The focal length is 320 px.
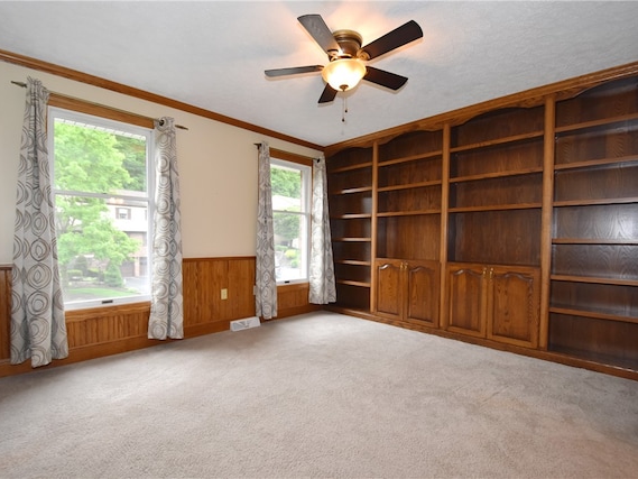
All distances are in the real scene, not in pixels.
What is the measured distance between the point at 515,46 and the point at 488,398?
251 cm

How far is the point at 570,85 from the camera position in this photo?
2.88 m

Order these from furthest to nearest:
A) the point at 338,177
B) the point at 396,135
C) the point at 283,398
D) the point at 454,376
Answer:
1. the point at 338,177
2. the point at 396,135
3. the point at 454,376
4. the point at 283,398

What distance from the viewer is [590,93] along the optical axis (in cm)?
308

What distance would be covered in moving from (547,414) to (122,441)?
8.29 feet

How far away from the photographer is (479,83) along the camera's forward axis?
2933 millimetres

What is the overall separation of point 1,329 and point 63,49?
2178mm

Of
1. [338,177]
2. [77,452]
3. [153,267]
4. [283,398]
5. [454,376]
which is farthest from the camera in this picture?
[338,177]

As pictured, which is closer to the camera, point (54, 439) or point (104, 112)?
point (54, 439)

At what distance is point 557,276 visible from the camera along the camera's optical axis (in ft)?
9.98

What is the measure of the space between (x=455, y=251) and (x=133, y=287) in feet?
11.8

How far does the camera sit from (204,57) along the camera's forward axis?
2.48 m

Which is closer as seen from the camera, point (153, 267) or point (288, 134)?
point (153, 267)

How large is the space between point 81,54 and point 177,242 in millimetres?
1698

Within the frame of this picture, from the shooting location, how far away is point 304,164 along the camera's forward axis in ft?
15.6

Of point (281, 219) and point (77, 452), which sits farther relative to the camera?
point (281, 219)

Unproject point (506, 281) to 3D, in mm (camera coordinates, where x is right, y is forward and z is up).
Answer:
(1884, 3290, -418)

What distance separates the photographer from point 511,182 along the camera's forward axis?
354cm

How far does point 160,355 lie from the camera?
2950mm

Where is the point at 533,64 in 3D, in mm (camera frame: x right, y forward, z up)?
(1709, 2616, 1399)

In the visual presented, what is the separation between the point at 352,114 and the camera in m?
3.68

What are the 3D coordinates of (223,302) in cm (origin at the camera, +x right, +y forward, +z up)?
(-113, 377, -74)

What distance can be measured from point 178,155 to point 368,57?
2.22 metres
